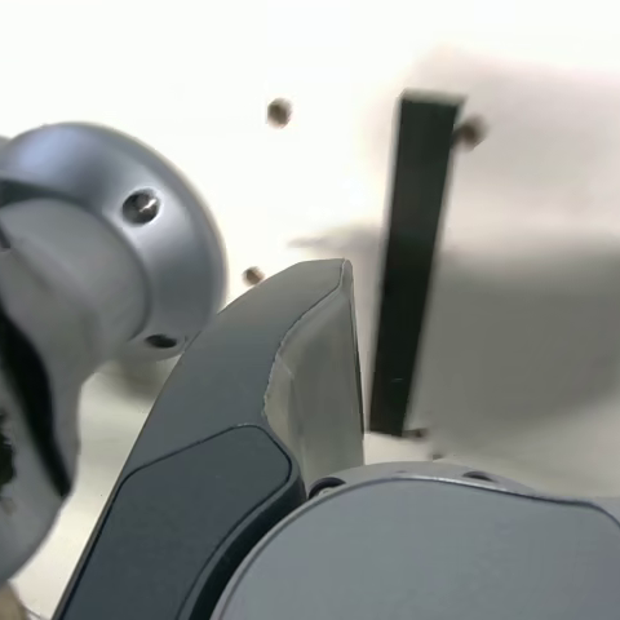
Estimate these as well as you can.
How wide does the black strip @ (425, 115) measure, in cm? 1.7 centimeters.
What's the depth of the black strip @ (425, 115) in this frame, in cm? 16.2 centimeters.
